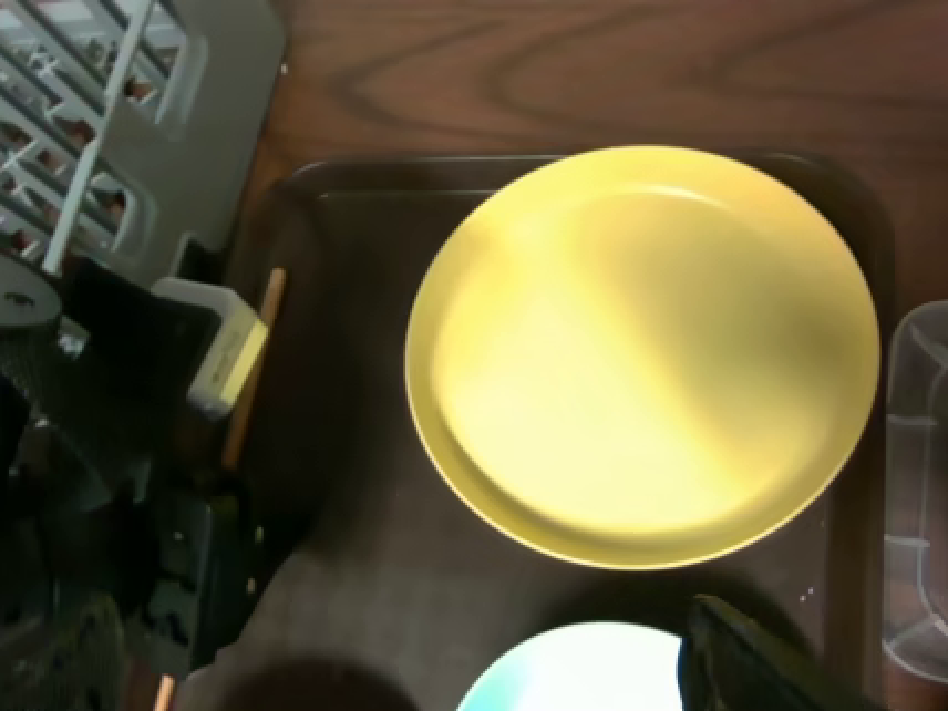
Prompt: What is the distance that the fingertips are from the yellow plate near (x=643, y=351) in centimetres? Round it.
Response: 25

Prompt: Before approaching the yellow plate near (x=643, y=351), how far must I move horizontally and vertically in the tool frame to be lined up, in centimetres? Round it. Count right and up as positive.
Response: 11, -4

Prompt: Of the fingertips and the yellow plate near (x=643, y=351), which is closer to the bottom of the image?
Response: the fingertips

